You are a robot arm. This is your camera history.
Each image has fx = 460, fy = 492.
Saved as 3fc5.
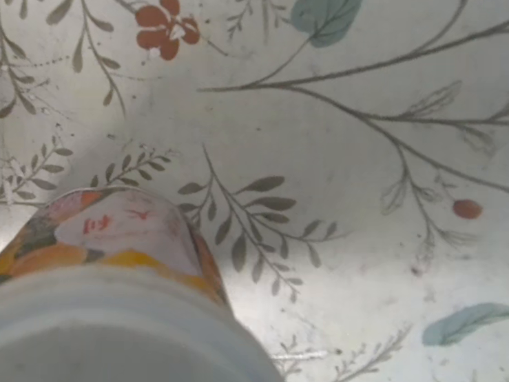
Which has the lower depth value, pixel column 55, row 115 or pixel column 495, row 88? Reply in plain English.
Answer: Going with pixel column 55, row 115.
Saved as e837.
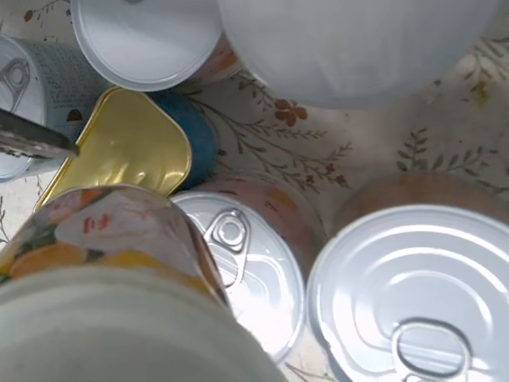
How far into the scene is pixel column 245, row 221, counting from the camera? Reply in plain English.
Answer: That's 0.191 metres.
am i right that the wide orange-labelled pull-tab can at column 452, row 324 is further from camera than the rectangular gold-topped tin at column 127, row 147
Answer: Nope.
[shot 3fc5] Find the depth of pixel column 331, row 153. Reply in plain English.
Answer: Roughly 0.156 metres from the viewpoint.
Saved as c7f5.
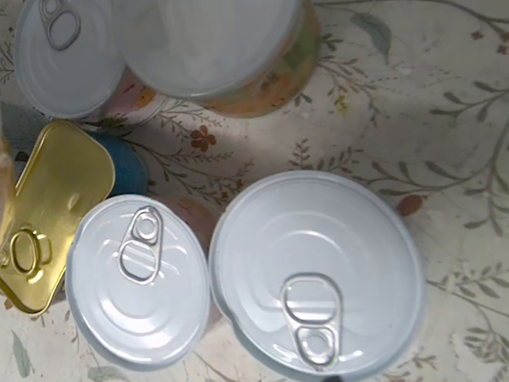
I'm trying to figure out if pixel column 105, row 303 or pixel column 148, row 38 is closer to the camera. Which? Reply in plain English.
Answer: Pixel column 148, row 38 is nearer.
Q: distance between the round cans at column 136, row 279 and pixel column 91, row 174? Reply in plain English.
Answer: About 0.056 metres apart.
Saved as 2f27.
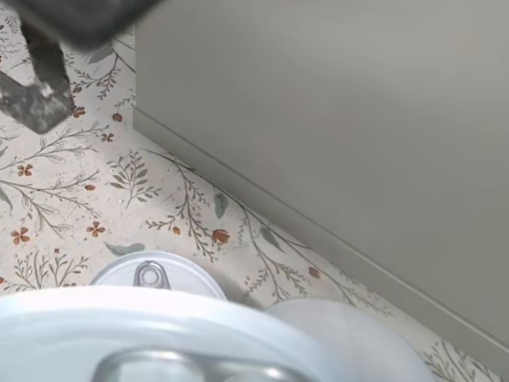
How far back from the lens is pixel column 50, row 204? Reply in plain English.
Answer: About 0.325 metres from the camera.
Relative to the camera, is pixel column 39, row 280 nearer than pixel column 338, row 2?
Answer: Nope.
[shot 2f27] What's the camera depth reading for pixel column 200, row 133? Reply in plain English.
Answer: Estimated at 0.348 metres.
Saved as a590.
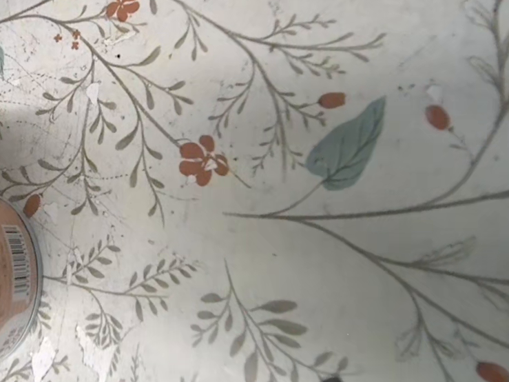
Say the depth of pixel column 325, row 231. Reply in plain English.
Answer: It's about 0.175 metres away.
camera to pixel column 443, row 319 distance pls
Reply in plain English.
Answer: 0.169 metres from the camera.
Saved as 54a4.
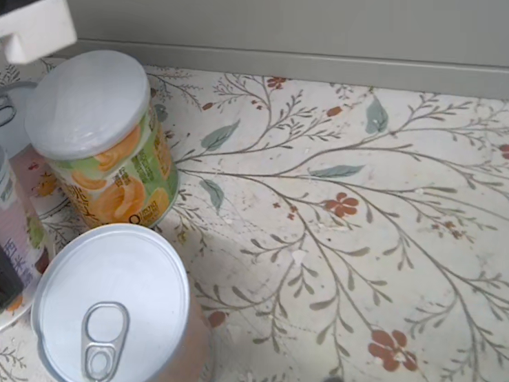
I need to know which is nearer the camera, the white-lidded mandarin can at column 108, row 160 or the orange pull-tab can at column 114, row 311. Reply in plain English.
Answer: The orange pull-tab can.
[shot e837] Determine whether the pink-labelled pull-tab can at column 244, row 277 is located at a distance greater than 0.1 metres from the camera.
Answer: Yep.
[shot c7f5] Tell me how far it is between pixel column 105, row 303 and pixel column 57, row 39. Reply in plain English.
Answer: ~0.128 metres
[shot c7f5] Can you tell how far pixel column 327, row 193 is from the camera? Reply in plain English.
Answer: Estimated at 0.191 metres.
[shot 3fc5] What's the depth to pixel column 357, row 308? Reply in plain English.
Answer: Depth: 0.168 metres.
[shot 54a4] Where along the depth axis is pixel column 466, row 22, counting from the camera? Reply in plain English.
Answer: Somewhere near 0.290 metres.
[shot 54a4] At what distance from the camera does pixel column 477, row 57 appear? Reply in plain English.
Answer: I'd estimate 0.306 metres.
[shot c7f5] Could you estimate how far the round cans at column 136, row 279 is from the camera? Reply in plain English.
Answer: It's about 0.211 metres away.
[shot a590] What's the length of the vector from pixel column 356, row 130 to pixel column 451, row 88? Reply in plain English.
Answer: The distance is about 0.030 metres.
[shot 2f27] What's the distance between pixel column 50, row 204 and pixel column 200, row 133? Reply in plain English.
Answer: I'd say 0.124 metres.
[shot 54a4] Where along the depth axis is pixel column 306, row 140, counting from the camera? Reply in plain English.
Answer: Approximately 0.321 metres.
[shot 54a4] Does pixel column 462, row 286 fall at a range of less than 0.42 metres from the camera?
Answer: Yep.
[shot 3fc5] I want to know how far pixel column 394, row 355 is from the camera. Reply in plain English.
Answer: It's 0.174 metres away.
